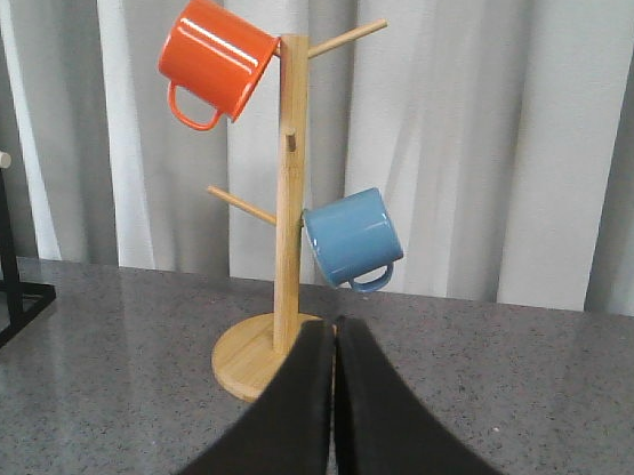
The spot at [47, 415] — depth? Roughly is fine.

About 46 centimetres.

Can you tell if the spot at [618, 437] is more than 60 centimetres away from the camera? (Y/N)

N.

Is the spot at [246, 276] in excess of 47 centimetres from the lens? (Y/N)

Y.

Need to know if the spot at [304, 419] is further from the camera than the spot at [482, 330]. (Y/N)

N.

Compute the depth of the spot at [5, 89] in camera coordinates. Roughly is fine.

About 66 centimetres.

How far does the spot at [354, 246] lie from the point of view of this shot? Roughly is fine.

About 45 centimetres.

